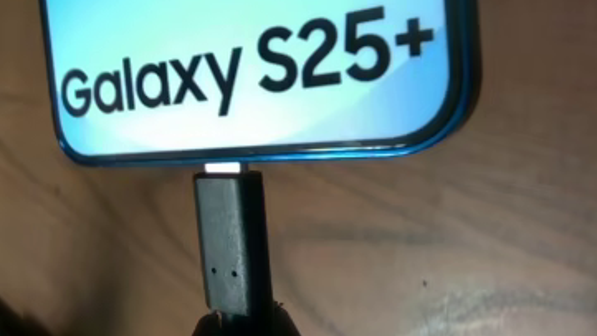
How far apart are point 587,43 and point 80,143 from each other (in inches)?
8.11

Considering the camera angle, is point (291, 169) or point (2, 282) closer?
point (291, 169)

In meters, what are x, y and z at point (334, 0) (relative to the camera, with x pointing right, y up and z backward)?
(0.004, 0.021, -0.068)

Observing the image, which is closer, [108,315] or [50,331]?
[108,315]

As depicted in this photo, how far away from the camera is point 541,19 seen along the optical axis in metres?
0.232

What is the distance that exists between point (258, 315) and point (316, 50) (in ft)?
0.133

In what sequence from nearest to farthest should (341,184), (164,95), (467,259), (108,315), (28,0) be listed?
(164,95) → (467,259) → (341,184) → (108,315) → (28,0)

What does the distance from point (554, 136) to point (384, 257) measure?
0.091 metres

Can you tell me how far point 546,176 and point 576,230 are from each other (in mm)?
23

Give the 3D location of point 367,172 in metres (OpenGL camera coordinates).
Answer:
(0.033, -0.002, -0.272)

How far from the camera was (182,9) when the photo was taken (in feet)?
0.246

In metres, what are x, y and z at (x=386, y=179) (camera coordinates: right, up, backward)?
(0.041, -0.006, -0.267)

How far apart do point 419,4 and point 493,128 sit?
0.188 metres

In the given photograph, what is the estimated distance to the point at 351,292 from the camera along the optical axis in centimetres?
27.5

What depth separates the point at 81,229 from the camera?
40.6 cm

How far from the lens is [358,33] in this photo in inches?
2.67

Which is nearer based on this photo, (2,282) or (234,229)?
(234,229)

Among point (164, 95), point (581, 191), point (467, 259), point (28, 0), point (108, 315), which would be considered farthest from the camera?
point (28, 0)

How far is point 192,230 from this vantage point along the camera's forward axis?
0.339 metres

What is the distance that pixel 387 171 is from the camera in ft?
0.874

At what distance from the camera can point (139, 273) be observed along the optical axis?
1.200ft

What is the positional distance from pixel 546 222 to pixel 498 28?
3.29 inches

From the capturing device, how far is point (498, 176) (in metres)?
0.239
